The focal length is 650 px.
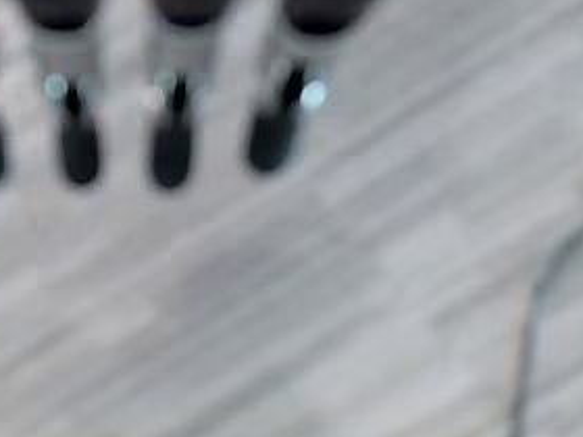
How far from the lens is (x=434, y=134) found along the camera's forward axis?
661mm

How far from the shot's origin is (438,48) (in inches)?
26.87

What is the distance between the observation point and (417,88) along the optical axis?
2.204ft

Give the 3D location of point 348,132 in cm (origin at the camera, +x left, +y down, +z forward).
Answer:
(-5.0, -7.9, 65.9)

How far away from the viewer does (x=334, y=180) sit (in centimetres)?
64.6

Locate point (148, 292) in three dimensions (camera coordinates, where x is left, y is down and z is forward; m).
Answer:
(0.132, 0.069, 0.605)

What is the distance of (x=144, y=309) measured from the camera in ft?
1.97

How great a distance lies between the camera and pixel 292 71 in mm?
151

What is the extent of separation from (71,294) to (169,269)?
9.8 centimetres

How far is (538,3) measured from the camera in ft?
2.29

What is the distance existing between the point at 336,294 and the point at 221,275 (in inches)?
4.13

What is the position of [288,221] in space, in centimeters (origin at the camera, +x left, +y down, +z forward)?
(0.4, 0.3, 63.3)

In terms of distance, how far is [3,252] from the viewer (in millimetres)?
604

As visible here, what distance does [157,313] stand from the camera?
0.60 meters
